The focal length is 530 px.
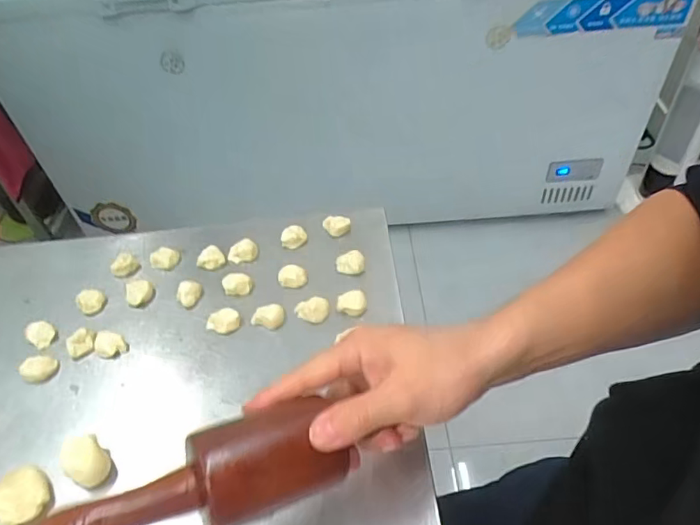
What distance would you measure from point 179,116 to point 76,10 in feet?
1.267

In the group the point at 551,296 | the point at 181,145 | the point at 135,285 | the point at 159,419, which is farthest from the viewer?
the point at 181,145

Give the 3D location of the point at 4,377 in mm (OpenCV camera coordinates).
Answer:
(-320, 106, 493)

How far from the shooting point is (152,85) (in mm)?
1430

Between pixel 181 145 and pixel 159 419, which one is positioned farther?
pixel 181 145

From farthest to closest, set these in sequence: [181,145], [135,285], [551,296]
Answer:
[181,145], [135,285], [551,296]

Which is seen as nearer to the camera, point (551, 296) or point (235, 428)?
point (235, 428)

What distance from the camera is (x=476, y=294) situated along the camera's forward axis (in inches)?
64.94

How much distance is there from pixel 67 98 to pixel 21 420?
1.234 meters

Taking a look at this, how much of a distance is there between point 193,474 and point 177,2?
3.812ft

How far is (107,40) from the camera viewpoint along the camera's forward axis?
1297 millimetres

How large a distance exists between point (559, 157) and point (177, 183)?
1257 mm

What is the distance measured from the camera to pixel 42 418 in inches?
18.02

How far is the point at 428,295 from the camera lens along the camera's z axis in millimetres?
1641

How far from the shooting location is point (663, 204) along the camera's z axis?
391 millimetres

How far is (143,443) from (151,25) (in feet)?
3.638

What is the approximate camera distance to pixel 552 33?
1348 mm

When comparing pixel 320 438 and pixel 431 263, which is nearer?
pixel 320 438

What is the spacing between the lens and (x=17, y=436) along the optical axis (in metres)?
0.447

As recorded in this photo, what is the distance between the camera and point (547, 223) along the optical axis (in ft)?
5.918

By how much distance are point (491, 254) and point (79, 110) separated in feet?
4.235

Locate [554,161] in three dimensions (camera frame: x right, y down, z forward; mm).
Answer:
(644, -317, 1675)

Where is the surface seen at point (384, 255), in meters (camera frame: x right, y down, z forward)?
(0.036, -0.008, 0.564)
